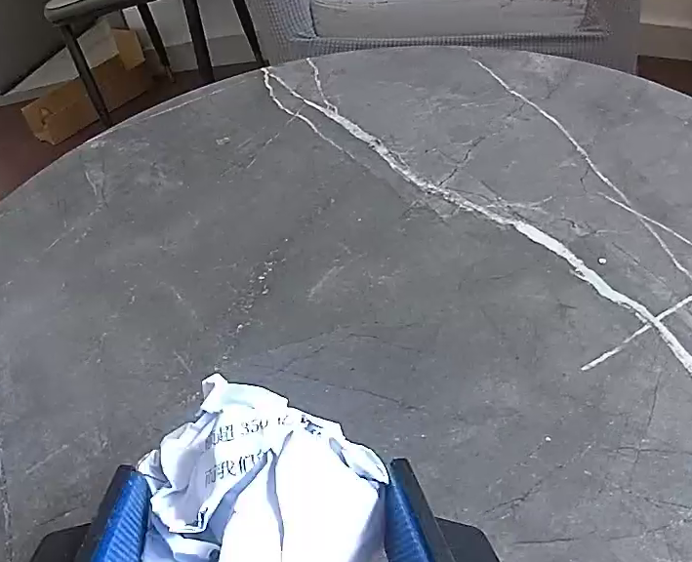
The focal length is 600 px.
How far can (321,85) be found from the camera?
1.100 feet

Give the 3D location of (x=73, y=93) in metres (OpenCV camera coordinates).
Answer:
(-0.817, -0.593, 1.643)

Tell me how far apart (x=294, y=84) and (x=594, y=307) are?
22.7cm

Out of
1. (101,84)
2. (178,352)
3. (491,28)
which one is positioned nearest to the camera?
(178,352)

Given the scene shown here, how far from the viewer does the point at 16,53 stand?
7.015 feet

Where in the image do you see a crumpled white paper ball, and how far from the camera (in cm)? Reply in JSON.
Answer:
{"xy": [264, 520], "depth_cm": 9.5}

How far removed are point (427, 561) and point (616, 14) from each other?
102.1cm

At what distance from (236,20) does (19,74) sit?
1211 millimetres

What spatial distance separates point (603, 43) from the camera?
0.904 m

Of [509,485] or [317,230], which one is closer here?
[509,485]

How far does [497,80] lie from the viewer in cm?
31.1

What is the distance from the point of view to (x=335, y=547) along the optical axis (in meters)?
0.097

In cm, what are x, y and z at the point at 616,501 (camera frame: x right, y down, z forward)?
(7.3, 5.6, 13.9)

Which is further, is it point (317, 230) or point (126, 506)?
point (317, 230)

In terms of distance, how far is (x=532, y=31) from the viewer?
0.912 m

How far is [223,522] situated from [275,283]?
0.129 metres

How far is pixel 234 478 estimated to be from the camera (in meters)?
0.100

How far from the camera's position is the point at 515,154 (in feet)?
0.844
